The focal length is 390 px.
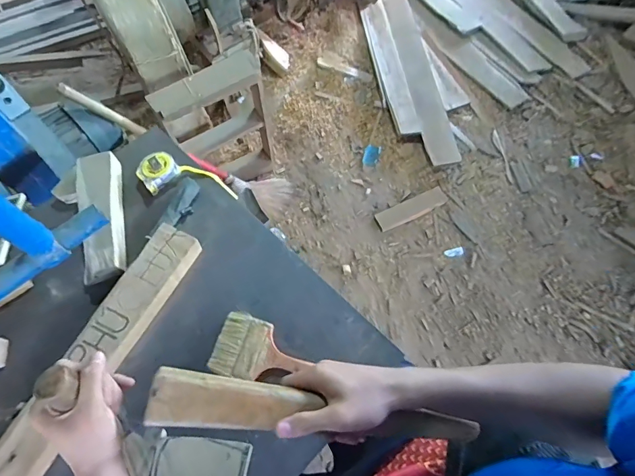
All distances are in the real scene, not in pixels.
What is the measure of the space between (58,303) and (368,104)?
157.1 centimetres

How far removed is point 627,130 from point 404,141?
3.098 feet

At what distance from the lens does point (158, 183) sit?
0.693 meters

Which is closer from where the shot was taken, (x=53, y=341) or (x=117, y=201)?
(x=53, y=341)

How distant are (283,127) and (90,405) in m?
1.577

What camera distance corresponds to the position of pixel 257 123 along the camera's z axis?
55.41 inches

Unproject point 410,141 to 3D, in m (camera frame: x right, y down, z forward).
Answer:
(0.402, -0.424, 1.737)

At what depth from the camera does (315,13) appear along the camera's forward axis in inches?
79.49

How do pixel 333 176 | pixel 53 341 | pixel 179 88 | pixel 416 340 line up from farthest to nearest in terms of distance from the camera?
pixel 333 176
pixel 416 340
pixel 179 88
pixel 53 341

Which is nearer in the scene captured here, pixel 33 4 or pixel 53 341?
pixel 53 341

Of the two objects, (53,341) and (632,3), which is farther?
(632,3)

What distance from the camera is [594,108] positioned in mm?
1786

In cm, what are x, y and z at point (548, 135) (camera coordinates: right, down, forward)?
(98.3, -44.1, 173.6)

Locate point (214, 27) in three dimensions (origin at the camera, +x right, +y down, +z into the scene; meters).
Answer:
(-0.347, -0.706, 1.290)

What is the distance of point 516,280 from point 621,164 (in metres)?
0.655

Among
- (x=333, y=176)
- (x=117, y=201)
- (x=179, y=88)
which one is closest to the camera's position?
(x=117, y=201)

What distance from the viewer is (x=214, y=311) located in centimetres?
59.9

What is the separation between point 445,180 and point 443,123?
0.954 ft

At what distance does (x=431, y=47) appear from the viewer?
194.8cm

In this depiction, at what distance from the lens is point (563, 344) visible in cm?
129.5

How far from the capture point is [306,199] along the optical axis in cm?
160.7

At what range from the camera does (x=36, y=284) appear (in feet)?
2.036

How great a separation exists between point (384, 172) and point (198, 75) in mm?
846
